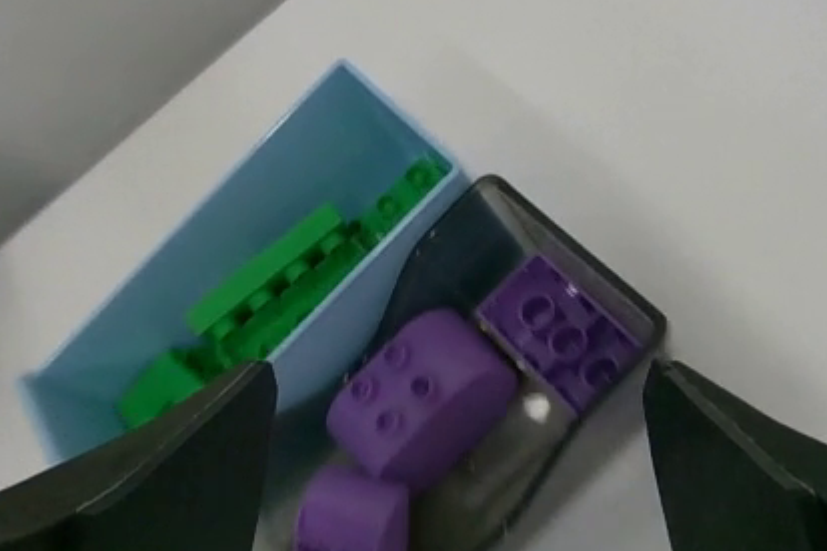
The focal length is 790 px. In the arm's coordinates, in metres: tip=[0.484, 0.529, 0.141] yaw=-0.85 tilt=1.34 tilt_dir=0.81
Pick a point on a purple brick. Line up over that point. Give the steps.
Purple brick: at (553, 327)
Going straight down, the gripper lands at: (603, 504)
Offset right in the image: about -0.008 m
Offset up in the image: about 0.055 m
Image right, in the arm's axes = (cos(yaw), sin(yaw)) = (cos(-0.85), sin(-0.85)) = (0.660, -0.751)
Image up, in the arm's axes = (-sin(yaw), cos(yaw)) = (0.751, 0.660)
Move = offset right * image right + offset up * image up = -0.008 * (0.660, -0.751) + 0.055 * (0.751, 0.660) = (0.036, 0.042) m
Target = tip + move = (0.484, 0.529) + (0.036, 0.042) = (0.520, 0.571) m
Distance to move = sqrt(0.036^2 + 0.042^2) = 0.055 m
Lined up already (within 0.02 m)? 0.055 >= 0.02, so no
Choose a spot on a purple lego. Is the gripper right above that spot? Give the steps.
Purple lego: at (433, 391)
Going straight down, the gripper lands at: (603, 504)
Offset right in the image: about -0.045 m
Offset up in the image: about 0.031 m
Image right, in the arm's axes = (cos(yaw), sin(yaw)) = (cos(-0.85), sin(-0.85)) = (0.660, -0.751)
Image up, in the arm's axes = (-sin(yaw), cos(yaw)) = (0.751, 0.660)
Move = offset right * image right + offset up * image up = -0.045 * (0.660, -0.751) + 0.031 * (0.751, 0.660) = (-0.006, 0.054) m
Target = tip + move = (0.484, 0.529) + (-0.006, 0.054) = (0.478, 0.583) m
Distance to move = sqrt((-0.006)^2 + 0.054^2) = 0.054 m
Lined up (within 0.02 m)? 0.054 >= 0.02, so no
